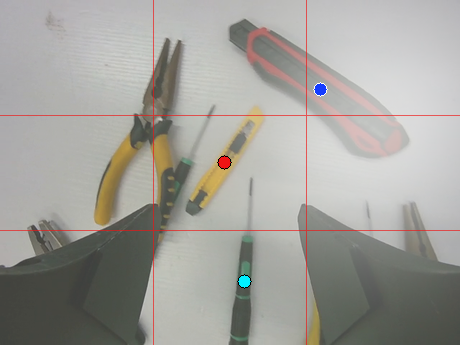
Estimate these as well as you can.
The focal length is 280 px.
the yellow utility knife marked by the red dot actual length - 10.1 centimeters.
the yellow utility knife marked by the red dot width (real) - 1.5 centimeters.
